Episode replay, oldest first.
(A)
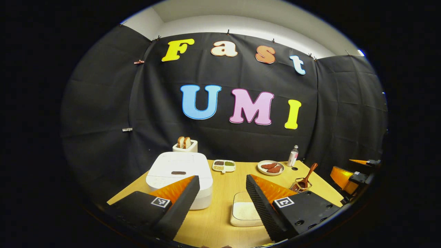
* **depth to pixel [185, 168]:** 382 millimetres
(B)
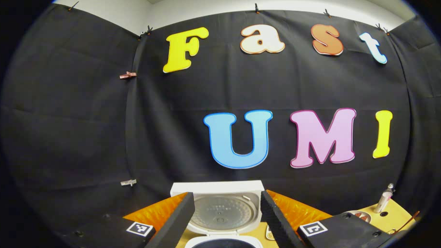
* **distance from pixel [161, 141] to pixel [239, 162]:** 430 millimetres
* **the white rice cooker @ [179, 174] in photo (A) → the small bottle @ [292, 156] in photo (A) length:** 748 millimetres
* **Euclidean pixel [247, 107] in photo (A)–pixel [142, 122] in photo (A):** 913 millimetres
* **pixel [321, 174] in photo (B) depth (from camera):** 583 millimetres
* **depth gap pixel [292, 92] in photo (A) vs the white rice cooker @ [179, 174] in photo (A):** 432 millimetres
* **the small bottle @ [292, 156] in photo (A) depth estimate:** 654 millimetres
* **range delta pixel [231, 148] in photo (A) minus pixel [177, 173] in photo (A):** 537 millimetres
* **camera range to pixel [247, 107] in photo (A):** 828 millimetres
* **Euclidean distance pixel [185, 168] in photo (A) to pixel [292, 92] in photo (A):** 995 millimetres
